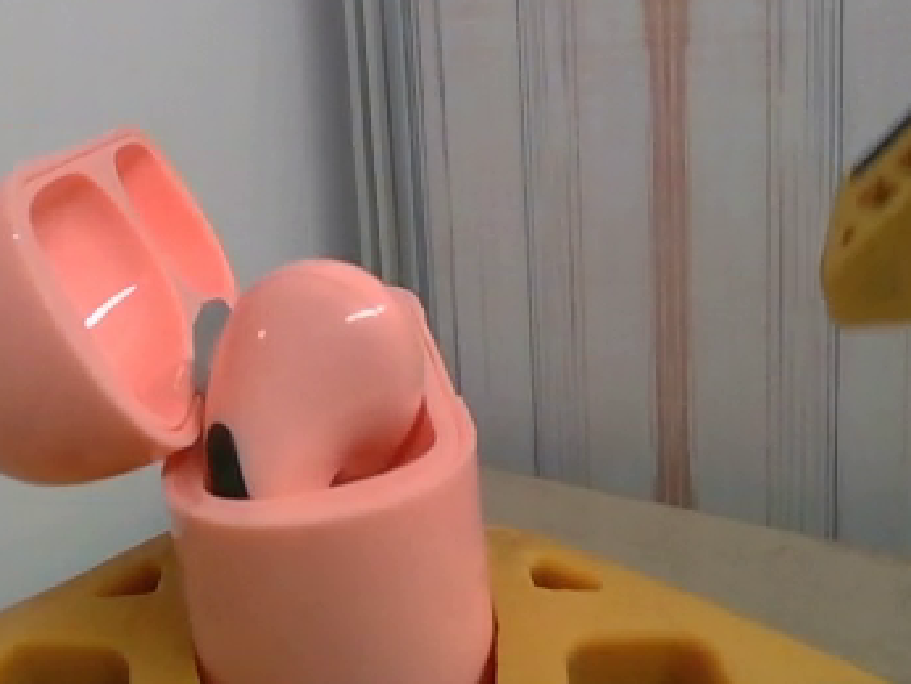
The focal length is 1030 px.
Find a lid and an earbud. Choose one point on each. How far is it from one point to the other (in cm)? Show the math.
Lid: at (25, 359), depth ≈ 6.0 cm
Earbud: at (312, 398), depth ≈ 6.6 cm
Difference across the image ≈ 1.7 cm
Depth difference = 6.6 - 6.0 = 0.6 cm
Straight-line distance = sqrt(difference across the image^2 + depth difference^2) = sqrt(1.7^2 + 0.6^2) = 1.8 cm
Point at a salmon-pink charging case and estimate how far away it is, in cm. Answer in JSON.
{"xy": [340, 595], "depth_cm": 6.0}
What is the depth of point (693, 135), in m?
0.765
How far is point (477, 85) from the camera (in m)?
0.861
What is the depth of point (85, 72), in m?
0.723
